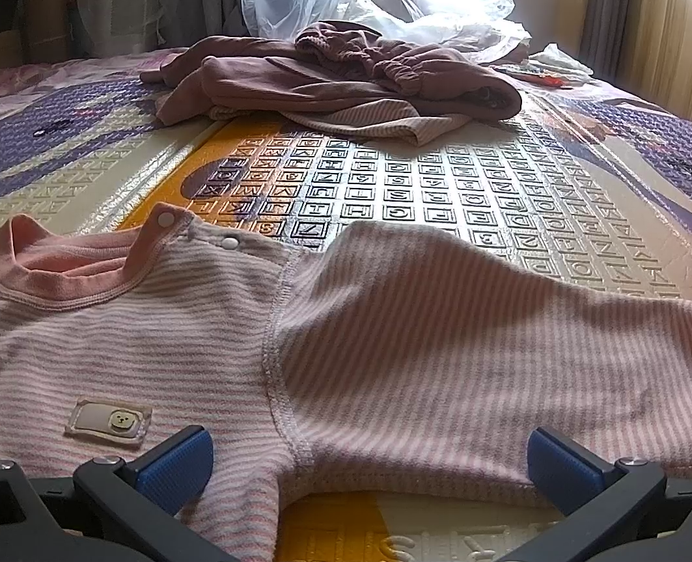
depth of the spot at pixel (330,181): 33.3 cm.
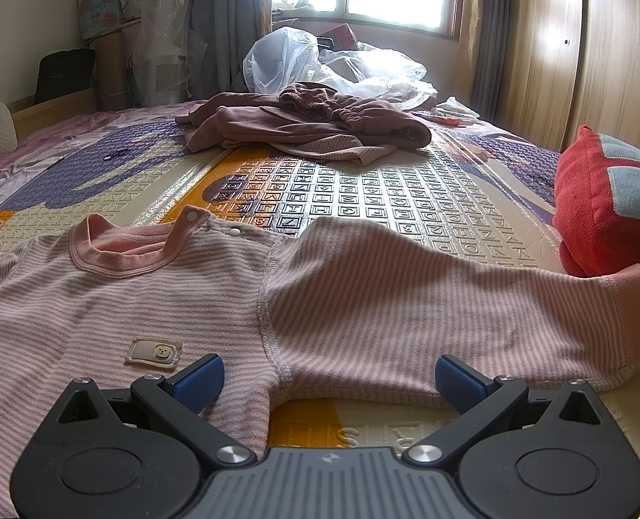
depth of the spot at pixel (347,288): 18.8 cm.
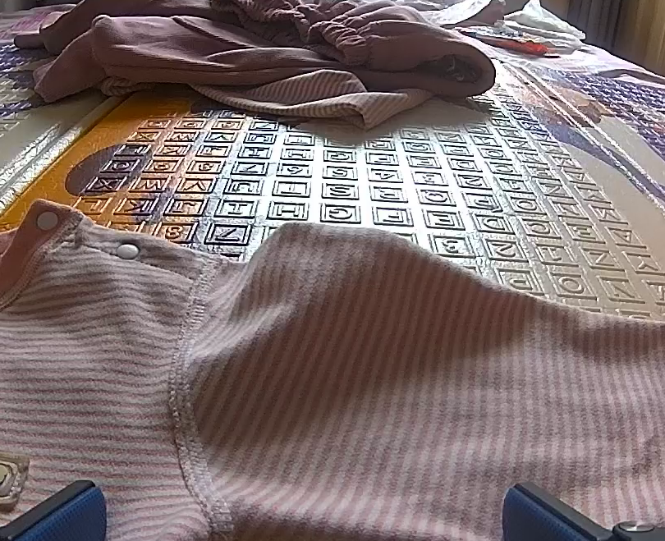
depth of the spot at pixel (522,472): 16.1 cm.
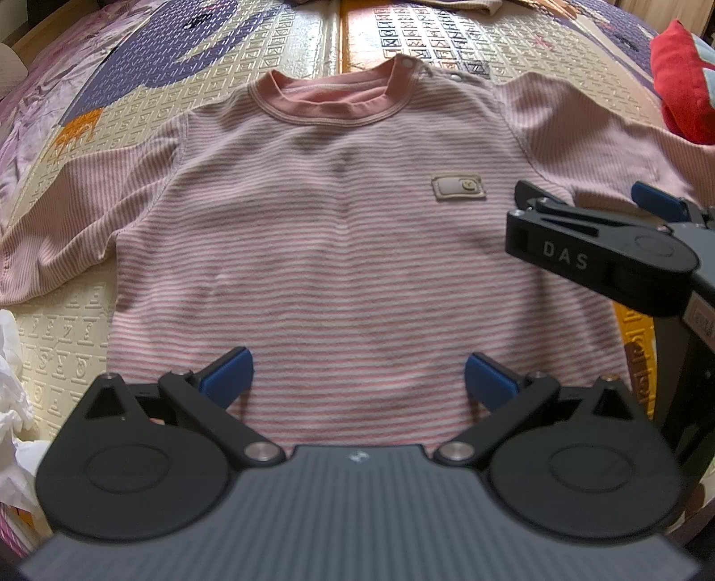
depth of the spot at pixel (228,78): 25.6 cm.
